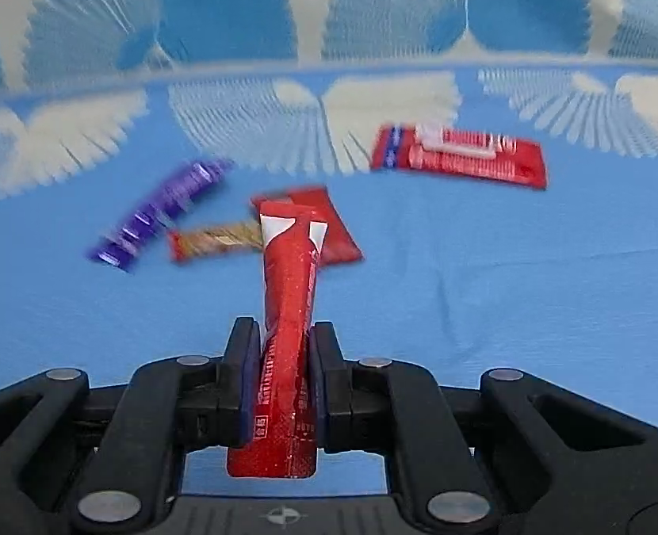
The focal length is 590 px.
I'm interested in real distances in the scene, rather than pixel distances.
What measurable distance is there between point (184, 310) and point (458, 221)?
0.641 feet

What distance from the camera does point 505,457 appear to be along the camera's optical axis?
81 mm

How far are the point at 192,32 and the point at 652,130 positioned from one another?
0.447 meters

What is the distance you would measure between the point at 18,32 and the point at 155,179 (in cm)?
23.5

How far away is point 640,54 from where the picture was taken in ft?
1.767

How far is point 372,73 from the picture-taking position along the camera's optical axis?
0.549m

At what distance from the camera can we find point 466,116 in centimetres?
50.7

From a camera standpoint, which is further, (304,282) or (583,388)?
(583,388)

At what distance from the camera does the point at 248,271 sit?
1.241 feet

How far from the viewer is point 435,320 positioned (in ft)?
1.128

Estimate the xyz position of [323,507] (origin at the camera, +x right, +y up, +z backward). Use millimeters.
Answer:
(0, -26, -61)

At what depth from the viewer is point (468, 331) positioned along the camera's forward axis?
33.7 centimetres

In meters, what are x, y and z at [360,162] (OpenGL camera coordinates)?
(0.025, 0.083, -0.468)

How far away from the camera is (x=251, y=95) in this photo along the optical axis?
0.536 m

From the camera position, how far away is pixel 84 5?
49.5 centimetres

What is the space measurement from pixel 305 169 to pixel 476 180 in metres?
0.133

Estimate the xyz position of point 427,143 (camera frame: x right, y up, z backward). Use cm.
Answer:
(8.1, 10.0, -47.1)

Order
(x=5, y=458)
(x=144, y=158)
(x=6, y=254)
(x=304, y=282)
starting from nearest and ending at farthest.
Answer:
(x=5, y=458), (x=304, y=282), (x=6, y=254), (x=144, y=158)

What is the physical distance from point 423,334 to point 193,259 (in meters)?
0.159

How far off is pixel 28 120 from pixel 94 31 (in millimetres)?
114

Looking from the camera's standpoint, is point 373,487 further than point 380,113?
No

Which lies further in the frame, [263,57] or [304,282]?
[263,57]

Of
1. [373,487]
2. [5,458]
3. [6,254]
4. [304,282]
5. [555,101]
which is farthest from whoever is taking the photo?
[555,101]
